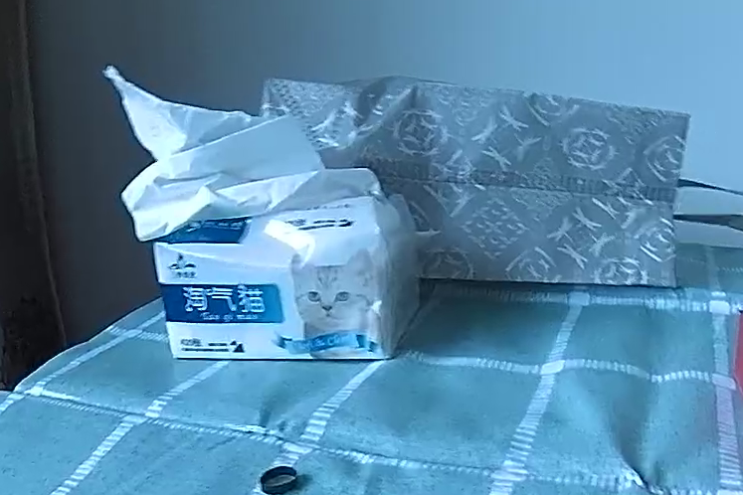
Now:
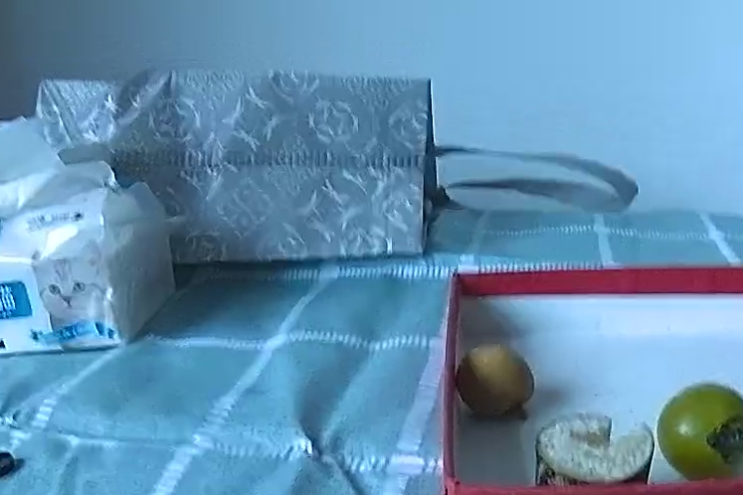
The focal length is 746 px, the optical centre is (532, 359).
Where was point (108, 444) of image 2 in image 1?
[408, 465]
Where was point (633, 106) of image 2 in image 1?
out of view
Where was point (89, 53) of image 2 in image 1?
[279, 56]
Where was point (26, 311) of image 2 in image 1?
[276, 316]
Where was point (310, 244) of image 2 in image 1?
[563, 268]
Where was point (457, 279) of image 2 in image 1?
out of view
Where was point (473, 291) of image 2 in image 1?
out of view
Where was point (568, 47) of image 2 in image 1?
out of view
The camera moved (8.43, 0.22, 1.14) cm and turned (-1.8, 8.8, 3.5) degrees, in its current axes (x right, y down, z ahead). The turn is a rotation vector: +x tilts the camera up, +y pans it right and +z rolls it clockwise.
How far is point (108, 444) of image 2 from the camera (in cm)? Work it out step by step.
Match in image 1: (408, 465)
Lens distortion: too large to triangulate
Depth: about 27.1 cm
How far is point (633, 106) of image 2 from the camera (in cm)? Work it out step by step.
Match in image 1: out of view, so can't triangulate
Depth: about 72.8 cm
